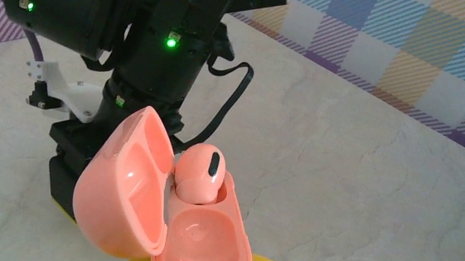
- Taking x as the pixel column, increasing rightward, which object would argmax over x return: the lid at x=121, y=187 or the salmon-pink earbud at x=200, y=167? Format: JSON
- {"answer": "the salmon-pink earbud"}
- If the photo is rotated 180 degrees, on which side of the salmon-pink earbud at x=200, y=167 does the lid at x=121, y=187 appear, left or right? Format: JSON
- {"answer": "right"}
